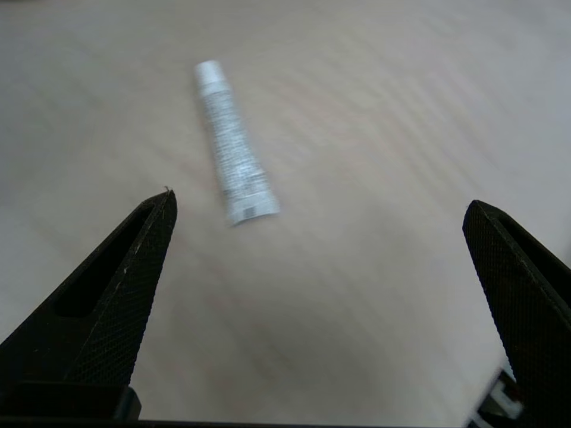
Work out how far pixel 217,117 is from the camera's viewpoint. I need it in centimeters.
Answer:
About 16.4 centimeters
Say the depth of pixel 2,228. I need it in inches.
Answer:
About 5.5 inches
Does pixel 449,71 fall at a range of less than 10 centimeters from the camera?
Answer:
Nope
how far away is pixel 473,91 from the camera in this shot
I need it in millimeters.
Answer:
About 206 millimeters
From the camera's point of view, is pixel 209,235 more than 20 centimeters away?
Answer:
Nope
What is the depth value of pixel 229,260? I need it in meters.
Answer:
About 0.154 meters
